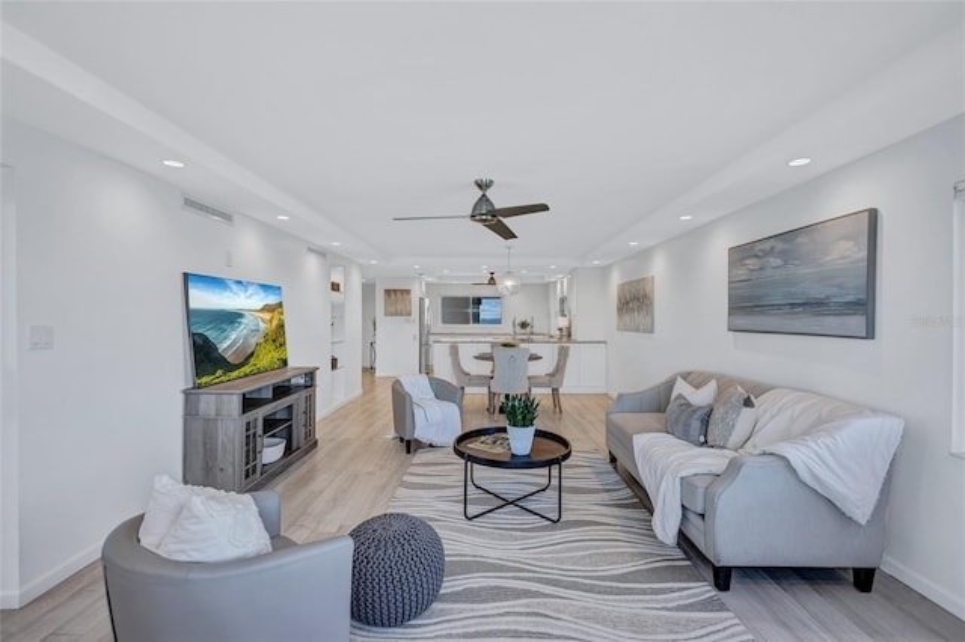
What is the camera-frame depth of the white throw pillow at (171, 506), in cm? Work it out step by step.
Opposite edges: (171, 476), (149, 550)
Physical size across the view ≈ 27.3 cm
Size in pixels = √((171 - 149)² + (550 - 476)²) = 77 px
Focal length ≈ 470 px
Distance from the camera = focal length × physical size / size in pixels = 470 × 27.3 / 77 = 166.6 cm
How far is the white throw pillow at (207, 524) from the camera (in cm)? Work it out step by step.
Opposite edges: (156, 550), (272, 547)
Physical size across the view ≈ 38.0 cm
Size in pixels = √((272 - 156)² + (550 - 547)²) = 116 px
Distance from the camera = focal length × physical size / size in pixels = 470 × 38.0 / 116 = 154.0 cm
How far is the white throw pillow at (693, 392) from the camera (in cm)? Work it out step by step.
Opposite edges: (671, 390), (717, 392)
Physical size across the view ≈ 36.4 cm
Size in pixels = √((717 - 671)² + (392 - 390)²) = 46 px
Distance from the camera = focal length × physical size / size in pixels = 470 × 36.4 / 46 = 371.9 cm
